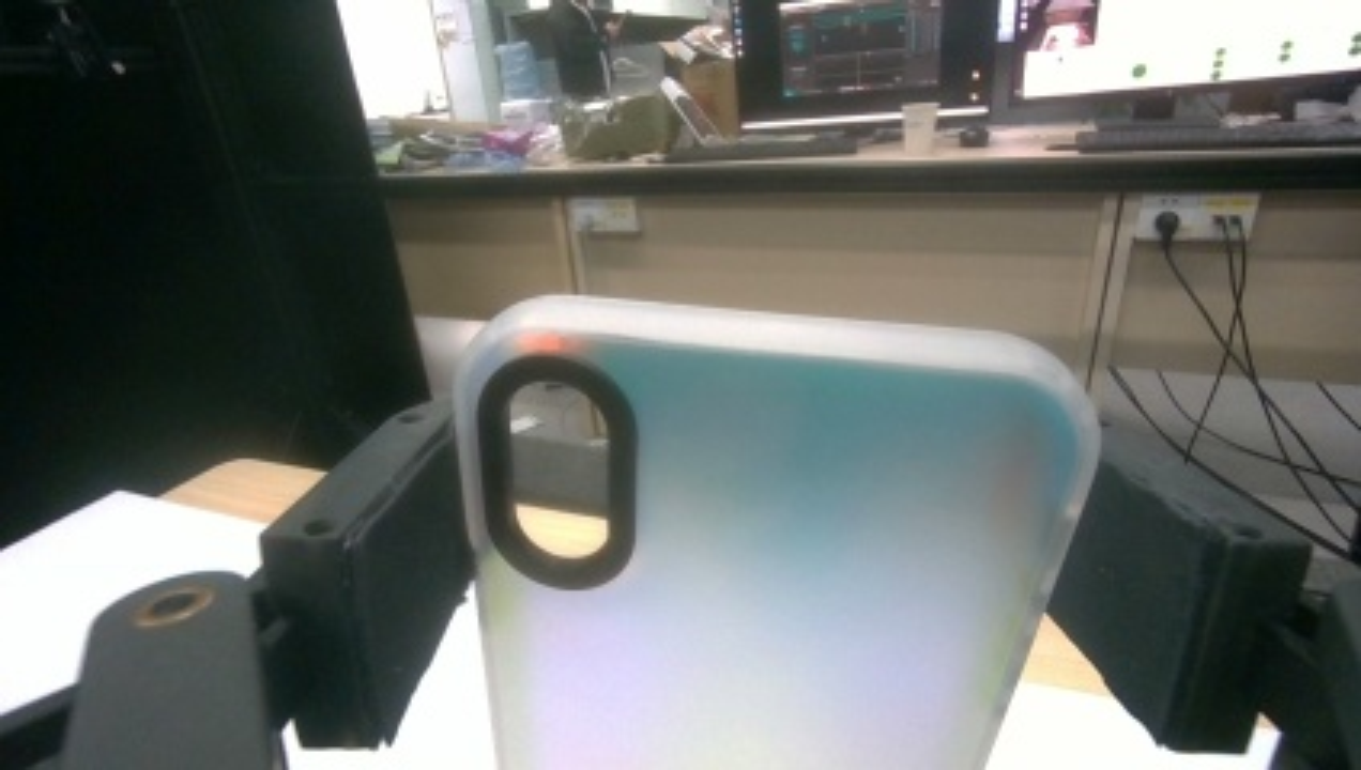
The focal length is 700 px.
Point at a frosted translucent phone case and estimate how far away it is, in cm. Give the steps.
Position in the image: (800, 633)
Edge pixels: (470, 534), (1070, 534)
Size in the image = 1070 − 470 = 600 px
Actual size ≈ 6.9 cm
Depth = focal length × actual size ÷ size in the image = 700 × 6.9 ÷ 600 = 8.1 cm
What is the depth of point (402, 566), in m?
0.077
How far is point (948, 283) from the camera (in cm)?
151.5
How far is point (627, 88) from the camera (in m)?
1.908
